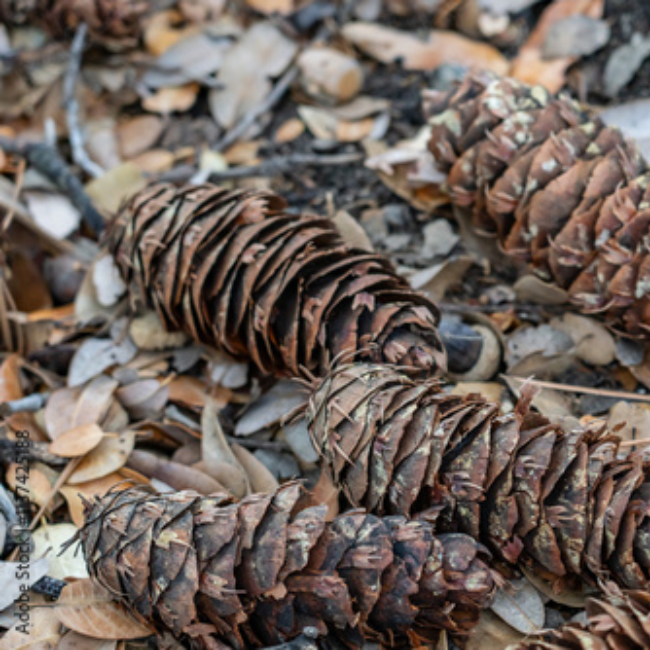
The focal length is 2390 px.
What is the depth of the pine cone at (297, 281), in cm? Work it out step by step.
Endpoints: (111, 219), (445, 371)
Physical size: about 11.4 cm
Size in pixels = sqrt((445 - 111)^2 + (371 - 219)^2) = 367 px
Depth = focal length * physical size / size in pixels = 2390 * 11.4 / 367 = 74.2 cm
